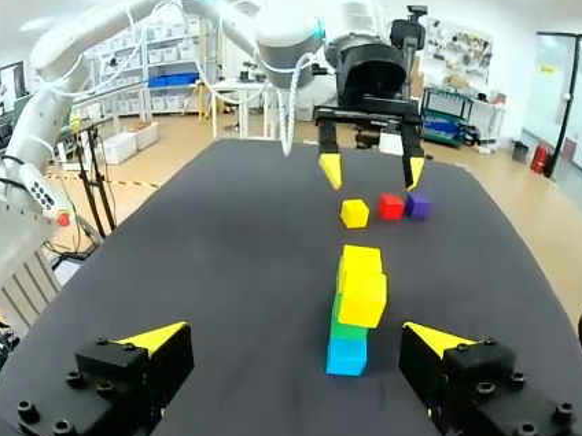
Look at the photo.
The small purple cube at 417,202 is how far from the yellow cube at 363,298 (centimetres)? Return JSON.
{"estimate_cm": 30.6}

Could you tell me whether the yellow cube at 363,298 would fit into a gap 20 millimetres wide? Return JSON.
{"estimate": false}

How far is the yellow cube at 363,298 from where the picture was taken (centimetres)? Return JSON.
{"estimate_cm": 19.4}

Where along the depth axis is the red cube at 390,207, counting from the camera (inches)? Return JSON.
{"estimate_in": 17.4}

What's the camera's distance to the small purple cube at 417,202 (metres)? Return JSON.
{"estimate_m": 0.450}

